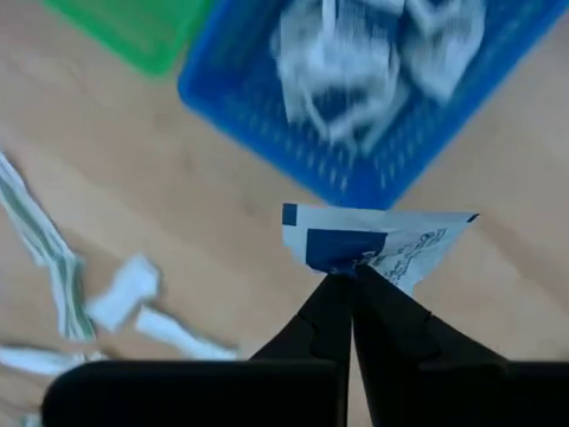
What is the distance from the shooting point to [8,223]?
0.302 m

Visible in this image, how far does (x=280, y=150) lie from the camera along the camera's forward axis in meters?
0.187

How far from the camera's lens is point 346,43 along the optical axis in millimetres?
172

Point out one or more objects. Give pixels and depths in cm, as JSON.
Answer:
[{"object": "sachet", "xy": [378, 242], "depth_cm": 9.8}, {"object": "blue bin", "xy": [406, 131], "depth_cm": 19.6}]

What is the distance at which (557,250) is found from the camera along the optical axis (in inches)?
9.16

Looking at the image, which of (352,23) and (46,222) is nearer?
(352,23)

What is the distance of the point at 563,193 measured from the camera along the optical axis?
0.218 meters

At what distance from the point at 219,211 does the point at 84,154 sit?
0.097 metres

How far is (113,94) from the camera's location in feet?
0.799

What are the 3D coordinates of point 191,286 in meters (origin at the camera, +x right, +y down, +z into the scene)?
(-0.070, 0.056, 0.297)

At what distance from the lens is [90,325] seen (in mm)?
332

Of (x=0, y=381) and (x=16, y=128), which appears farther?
(x=0, y=381)

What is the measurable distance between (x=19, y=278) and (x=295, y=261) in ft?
0.756

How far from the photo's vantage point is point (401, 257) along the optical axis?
10.3 centimetres

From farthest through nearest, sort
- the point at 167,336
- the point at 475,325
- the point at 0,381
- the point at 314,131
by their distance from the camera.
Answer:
the point at 0,381, the point at 167,336, the point at 475,325, the point at 314,131

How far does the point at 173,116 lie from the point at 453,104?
0.163m

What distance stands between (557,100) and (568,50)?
0.025 m

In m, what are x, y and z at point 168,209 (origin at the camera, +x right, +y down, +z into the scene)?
(-0.079, -0.003, 0.272)
